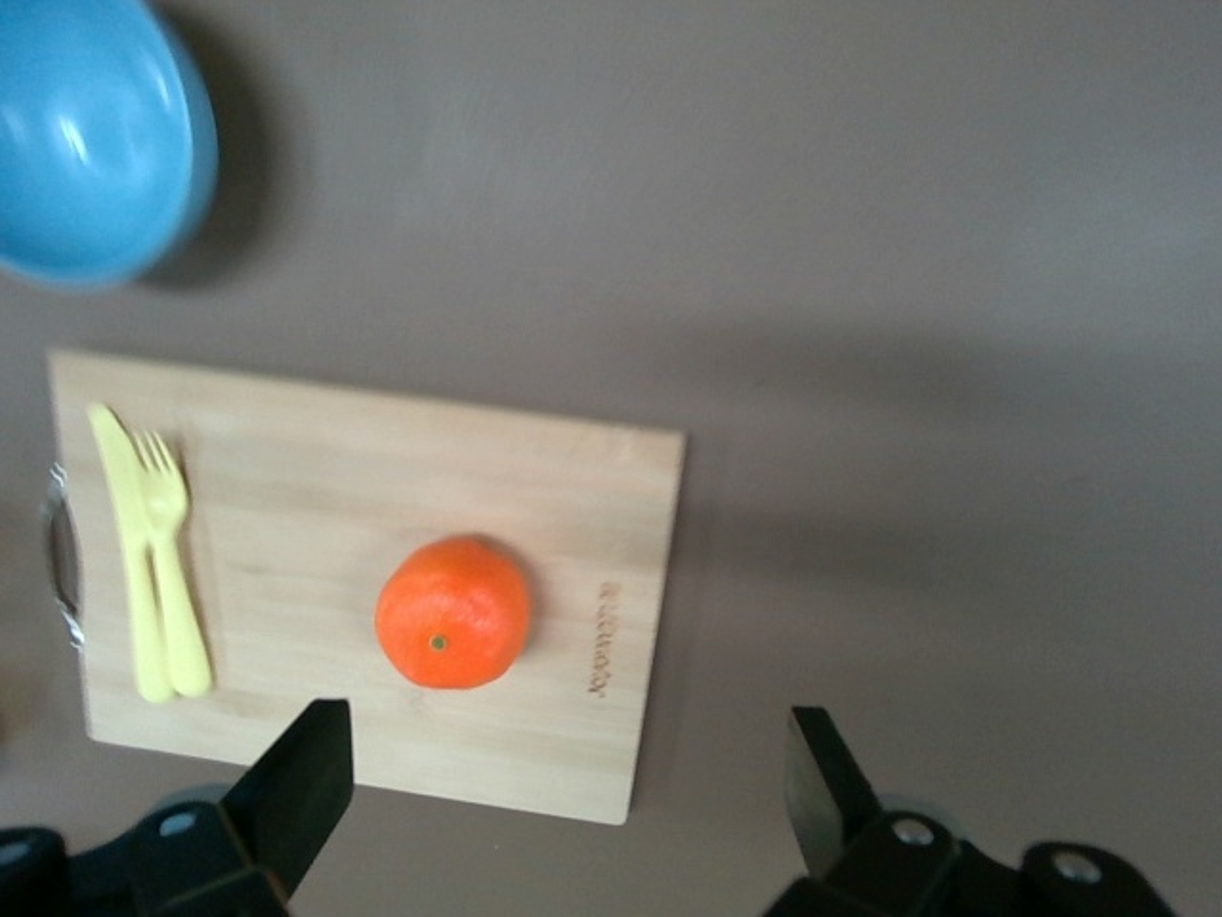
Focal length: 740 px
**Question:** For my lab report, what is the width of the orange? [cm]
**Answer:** It measures about 7.3 cm.

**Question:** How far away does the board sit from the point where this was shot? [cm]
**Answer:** It's about 39.1 cm away.

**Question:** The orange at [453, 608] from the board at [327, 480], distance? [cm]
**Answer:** approx 10.6 cm

